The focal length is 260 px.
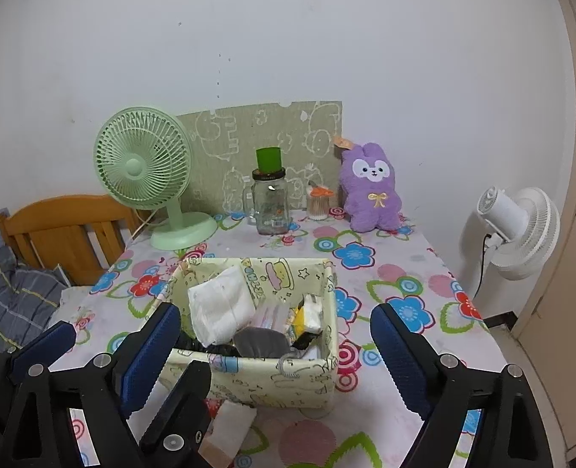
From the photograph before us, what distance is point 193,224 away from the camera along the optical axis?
0.603m

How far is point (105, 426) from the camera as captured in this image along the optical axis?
4.0 centimetres

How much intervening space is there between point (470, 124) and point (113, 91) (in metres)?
1.015

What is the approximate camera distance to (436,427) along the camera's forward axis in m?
0.045

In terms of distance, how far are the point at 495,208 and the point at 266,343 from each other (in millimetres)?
654

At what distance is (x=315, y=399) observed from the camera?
0.706 feet

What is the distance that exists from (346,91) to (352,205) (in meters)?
0.282

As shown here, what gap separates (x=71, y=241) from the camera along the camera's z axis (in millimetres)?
707

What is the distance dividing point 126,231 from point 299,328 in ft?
2.337

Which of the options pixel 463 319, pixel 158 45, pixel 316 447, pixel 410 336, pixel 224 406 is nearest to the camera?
pixel 410 336

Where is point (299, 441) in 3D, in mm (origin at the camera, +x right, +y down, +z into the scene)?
(15, 207, 201)

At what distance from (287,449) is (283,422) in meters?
0.032

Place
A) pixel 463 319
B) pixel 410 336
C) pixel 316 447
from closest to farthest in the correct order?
pixel 410 336
pixel 316 447
pixel 463 319

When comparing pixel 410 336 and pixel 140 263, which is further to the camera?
pixel 140 263

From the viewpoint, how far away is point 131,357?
6.9 centimetres

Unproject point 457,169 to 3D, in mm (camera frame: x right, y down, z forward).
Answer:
(507, -190, 644)

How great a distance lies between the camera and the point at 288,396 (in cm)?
21.3

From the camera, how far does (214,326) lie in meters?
0.256

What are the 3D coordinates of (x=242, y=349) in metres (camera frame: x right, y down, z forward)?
(-0.045, 0.117, 0.244)

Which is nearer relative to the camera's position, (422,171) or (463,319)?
(463,319)

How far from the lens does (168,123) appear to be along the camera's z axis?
0.401 metres

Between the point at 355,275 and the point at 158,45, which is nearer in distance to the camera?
the point at 355,275

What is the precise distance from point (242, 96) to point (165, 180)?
0.290m
